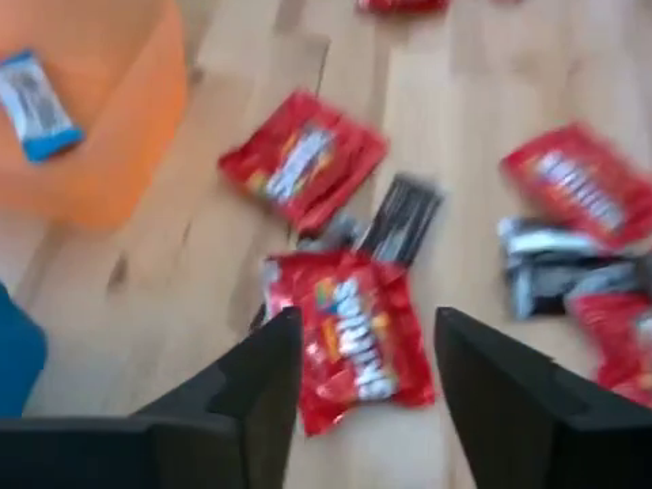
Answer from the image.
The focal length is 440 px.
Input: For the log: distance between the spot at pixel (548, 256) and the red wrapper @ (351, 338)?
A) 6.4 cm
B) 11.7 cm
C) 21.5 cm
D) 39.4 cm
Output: B
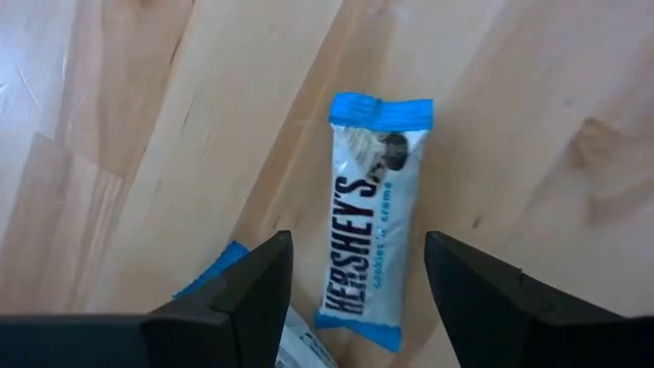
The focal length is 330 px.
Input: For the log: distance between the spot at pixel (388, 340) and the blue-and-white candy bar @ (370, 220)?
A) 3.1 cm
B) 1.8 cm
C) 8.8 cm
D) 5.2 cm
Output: D
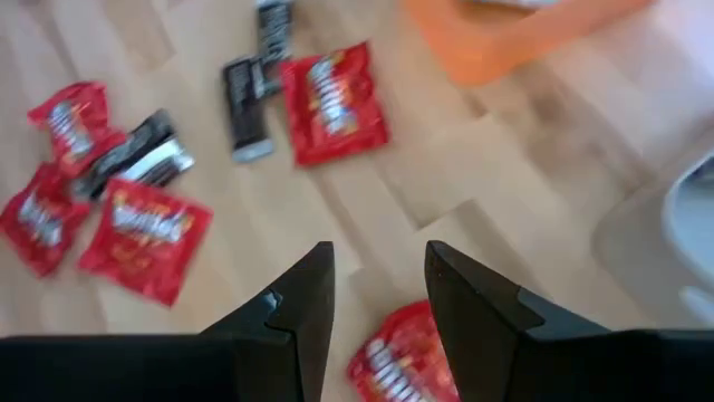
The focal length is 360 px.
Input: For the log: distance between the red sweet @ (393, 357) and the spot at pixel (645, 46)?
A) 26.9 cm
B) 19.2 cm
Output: A
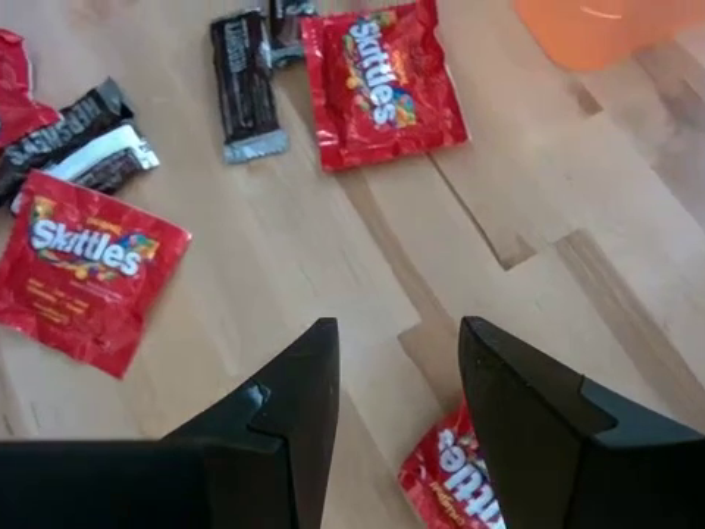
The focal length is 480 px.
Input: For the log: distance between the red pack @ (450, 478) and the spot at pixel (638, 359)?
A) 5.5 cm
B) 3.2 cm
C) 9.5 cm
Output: C
